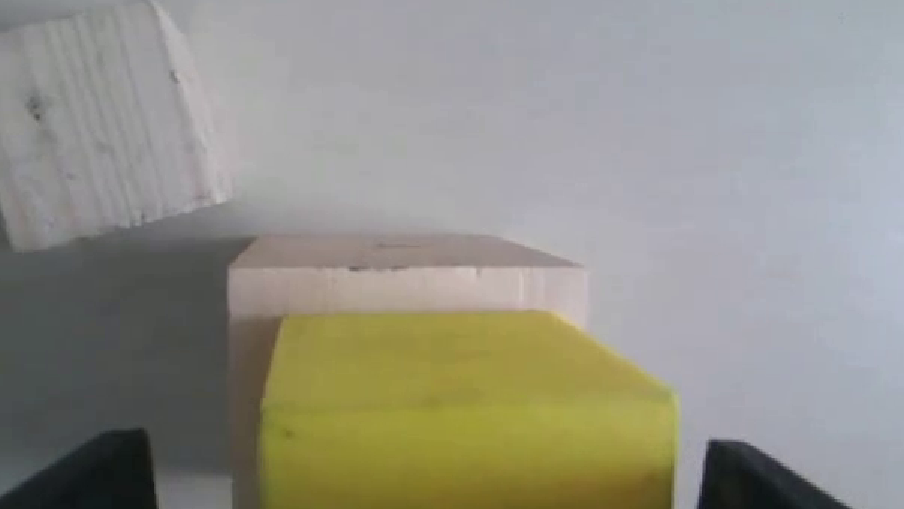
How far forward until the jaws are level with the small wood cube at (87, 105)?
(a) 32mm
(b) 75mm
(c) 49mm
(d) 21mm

b

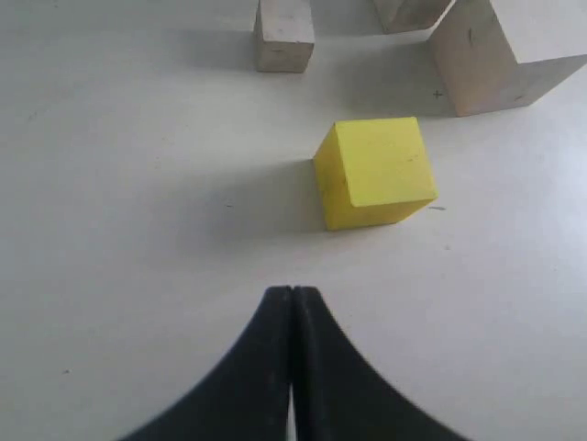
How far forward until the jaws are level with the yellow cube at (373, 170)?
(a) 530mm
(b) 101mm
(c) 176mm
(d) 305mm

c

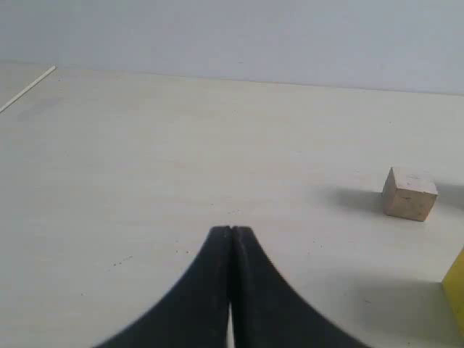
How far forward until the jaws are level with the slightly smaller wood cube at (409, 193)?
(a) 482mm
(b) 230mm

b

